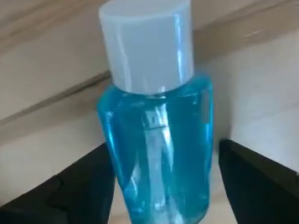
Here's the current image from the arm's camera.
<question>Which direction along the image's vertical axis must the gripper shift to point at the white cap near [149, 46]?
Options: up | down</question>
<answer>up</answer>
<question>depth of the white cap near [149, 46]
Options: 6 inches | 3 inches</question>
<answer>3 inches</answer>
